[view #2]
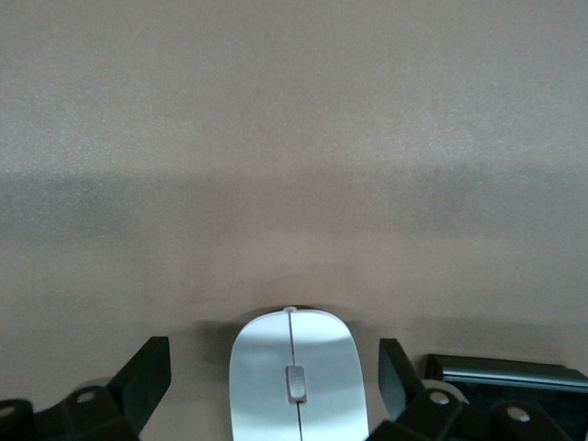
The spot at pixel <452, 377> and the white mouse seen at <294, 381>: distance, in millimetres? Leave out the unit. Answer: 70
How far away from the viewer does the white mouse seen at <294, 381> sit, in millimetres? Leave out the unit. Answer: 145
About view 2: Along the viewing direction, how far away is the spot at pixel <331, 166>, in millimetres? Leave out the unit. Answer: 152
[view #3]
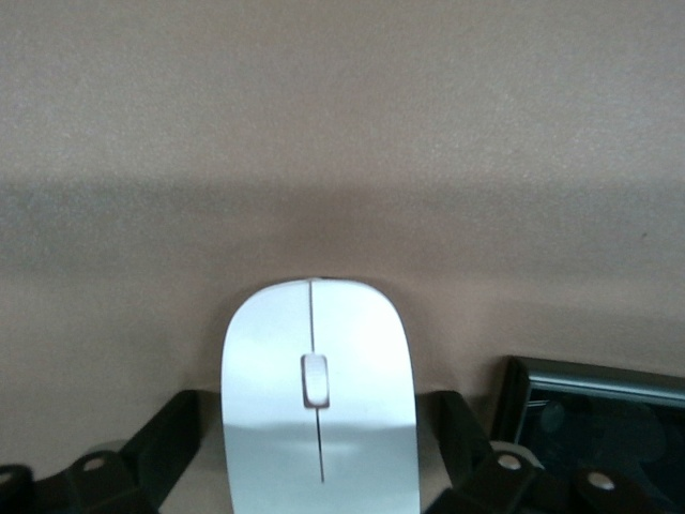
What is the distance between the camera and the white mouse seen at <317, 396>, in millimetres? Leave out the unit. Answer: 117
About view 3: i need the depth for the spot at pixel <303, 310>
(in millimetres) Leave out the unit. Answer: 120
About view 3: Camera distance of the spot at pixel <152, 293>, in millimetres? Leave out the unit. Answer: 134
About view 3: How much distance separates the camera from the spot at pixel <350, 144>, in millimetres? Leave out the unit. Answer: 125
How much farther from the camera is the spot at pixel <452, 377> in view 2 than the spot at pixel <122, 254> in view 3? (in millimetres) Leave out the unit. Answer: 24
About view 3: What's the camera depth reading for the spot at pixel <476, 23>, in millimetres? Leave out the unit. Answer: 118
